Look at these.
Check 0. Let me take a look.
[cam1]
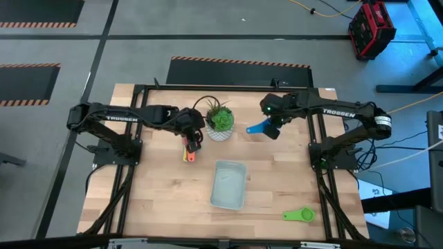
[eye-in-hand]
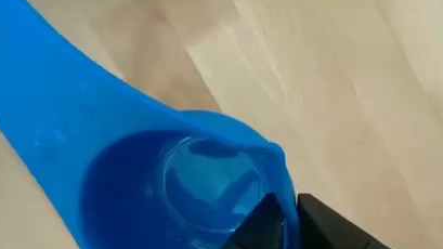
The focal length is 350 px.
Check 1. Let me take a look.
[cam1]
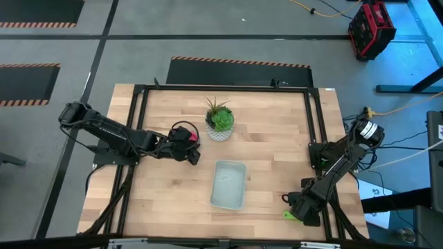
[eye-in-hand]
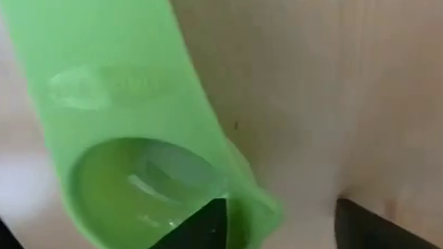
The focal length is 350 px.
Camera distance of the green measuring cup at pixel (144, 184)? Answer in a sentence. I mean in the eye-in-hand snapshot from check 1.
It's roughly 0.107 m from the lens.
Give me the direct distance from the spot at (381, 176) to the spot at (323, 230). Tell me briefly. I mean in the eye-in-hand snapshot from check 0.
Looks like 0.215 m.
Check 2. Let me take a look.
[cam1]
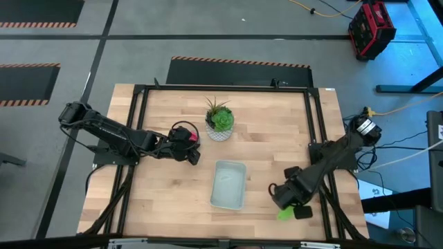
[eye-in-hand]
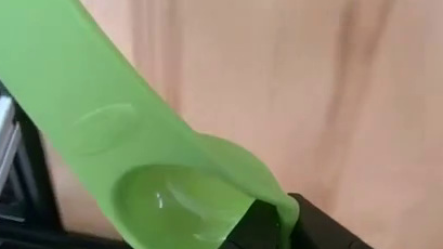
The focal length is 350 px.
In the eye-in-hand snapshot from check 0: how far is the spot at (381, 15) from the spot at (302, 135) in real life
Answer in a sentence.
The distance is about 0.109 m.
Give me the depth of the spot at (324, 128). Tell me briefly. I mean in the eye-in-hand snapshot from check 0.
Estimated at 0.260 m.
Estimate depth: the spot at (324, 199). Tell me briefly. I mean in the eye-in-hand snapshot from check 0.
0.260 m from the camera.
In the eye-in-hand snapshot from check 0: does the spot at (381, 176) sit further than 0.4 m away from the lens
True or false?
False
